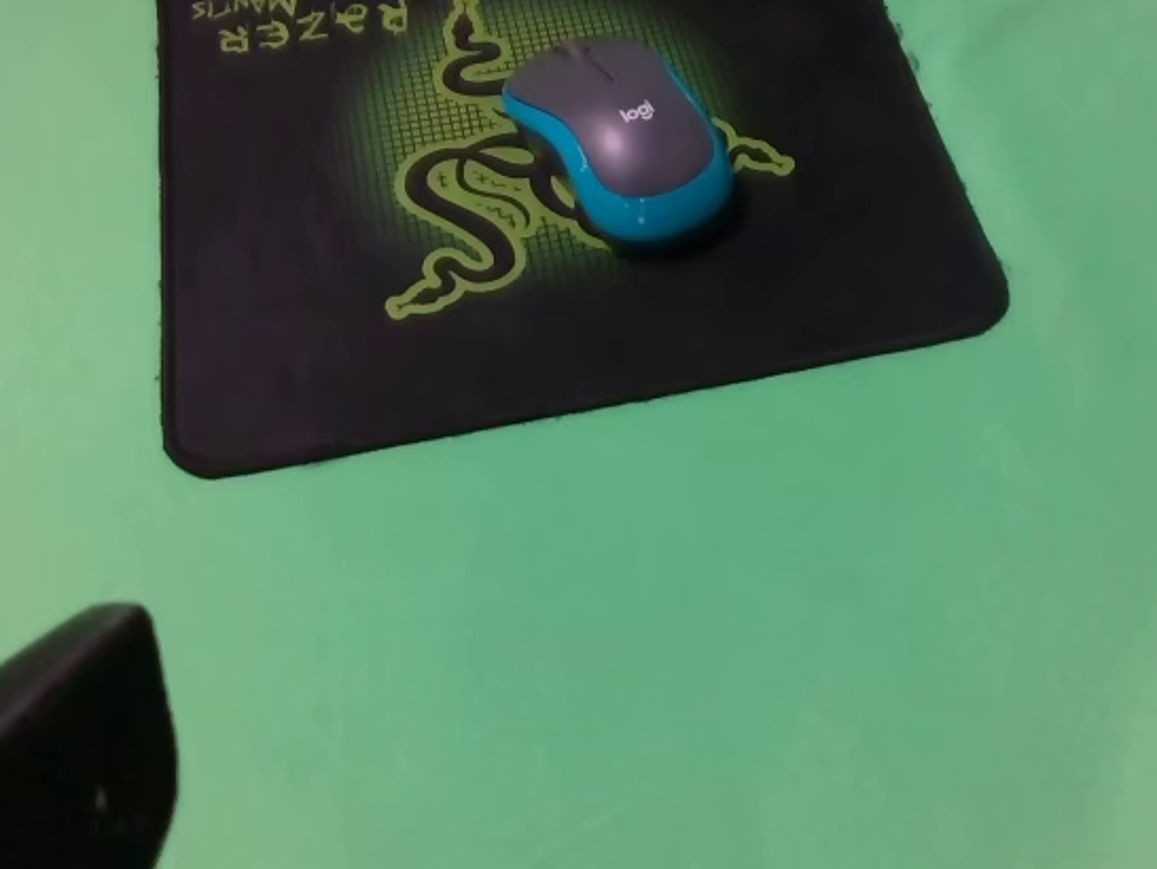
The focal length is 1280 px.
From the image, the width of the mouse is estimated at 5 cm.
Measured from the camera, the mouse is 42 cm away.
